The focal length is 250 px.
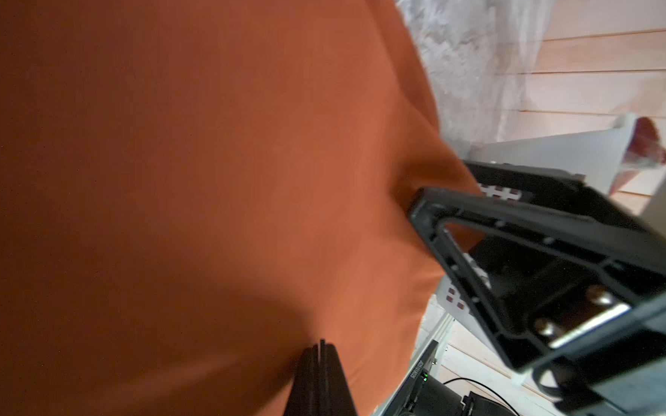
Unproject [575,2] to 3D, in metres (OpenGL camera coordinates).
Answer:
(0.423, 0.336, -0.469)

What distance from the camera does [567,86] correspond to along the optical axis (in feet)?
1.601

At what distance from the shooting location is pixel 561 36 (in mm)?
484

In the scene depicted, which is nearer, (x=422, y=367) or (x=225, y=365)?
(x=225, y=365)

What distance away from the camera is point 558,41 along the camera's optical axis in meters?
0.486

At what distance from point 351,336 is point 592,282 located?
95 mm

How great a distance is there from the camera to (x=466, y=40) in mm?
180

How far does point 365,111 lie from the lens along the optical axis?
0.088m

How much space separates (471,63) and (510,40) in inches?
4.98

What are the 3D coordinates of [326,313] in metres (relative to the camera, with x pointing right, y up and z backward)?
(-0.003, -0.041, -0.103)

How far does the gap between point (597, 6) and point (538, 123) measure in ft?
0.596

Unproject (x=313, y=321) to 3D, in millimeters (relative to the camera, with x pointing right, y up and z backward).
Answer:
(-8, -41, -97)

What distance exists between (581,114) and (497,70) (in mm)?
352

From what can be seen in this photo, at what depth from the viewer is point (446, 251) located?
0.383 ft

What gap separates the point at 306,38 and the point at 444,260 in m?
0.100

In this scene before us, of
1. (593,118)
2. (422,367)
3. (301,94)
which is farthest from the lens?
(593,118)

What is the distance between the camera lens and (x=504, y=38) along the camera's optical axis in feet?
0.844

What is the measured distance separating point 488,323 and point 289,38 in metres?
0.134

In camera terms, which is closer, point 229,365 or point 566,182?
point 229,365

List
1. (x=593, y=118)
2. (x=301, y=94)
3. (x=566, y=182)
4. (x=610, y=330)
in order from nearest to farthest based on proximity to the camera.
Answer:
(x=301, y=94)
(x=610, y=330)
(x=566, y=182)
(x=593, y=118)

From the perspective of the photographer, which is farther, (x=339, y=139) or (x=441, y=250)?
(x=441, y=250)

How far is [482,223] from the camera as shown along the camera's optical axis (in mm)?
107

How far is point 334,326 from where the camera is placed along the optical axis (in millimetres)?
109
